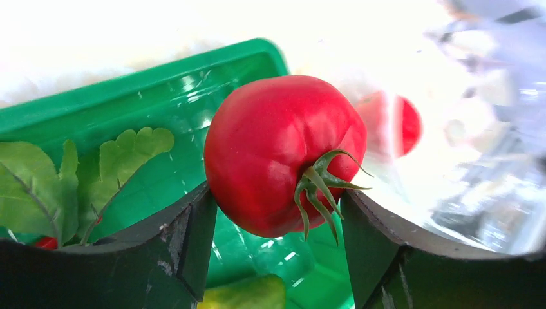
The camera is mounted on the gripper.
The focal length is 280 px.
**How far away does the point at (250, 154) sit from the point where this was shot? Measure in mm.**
109 millimeters

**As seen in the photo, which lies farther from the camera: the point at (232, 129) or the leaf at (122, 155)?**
the leaf at (122, 155)

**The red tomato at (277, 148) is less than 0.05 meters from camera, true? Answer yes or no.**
no

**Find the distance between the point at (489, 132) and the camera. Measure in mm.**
543 millimeters

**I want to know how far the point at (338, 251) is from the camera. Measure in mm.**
266 millimeters

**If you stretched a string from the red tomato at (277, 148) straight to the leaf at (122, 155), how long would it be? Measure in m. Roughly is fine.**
0.14 meters

